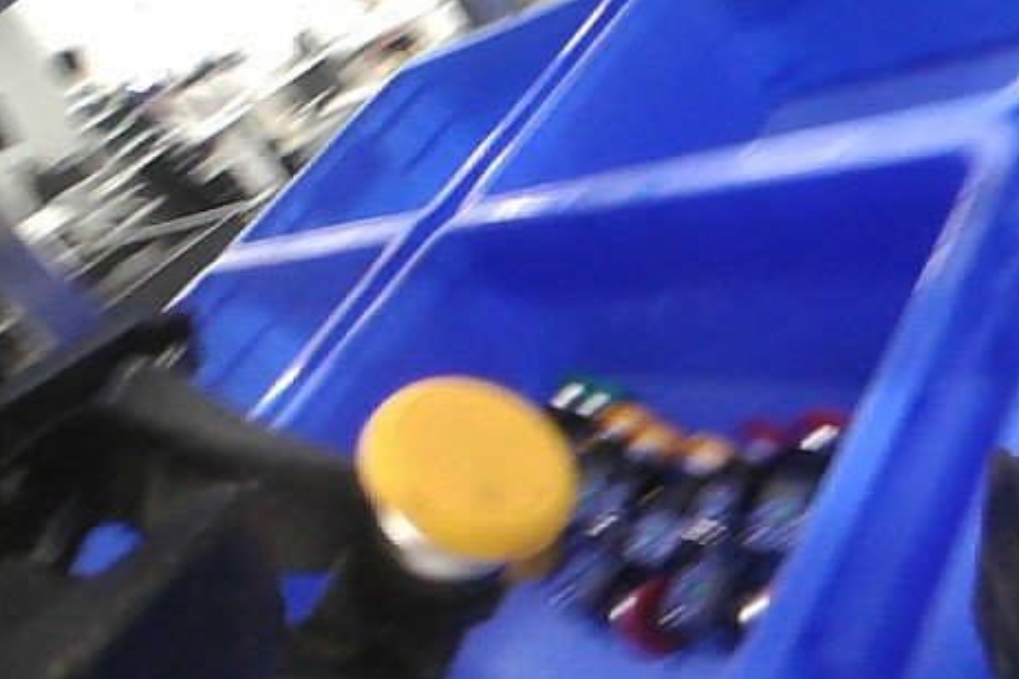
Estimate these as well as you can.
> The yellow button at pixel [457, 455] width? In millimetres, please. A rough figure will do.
About 39 mm.
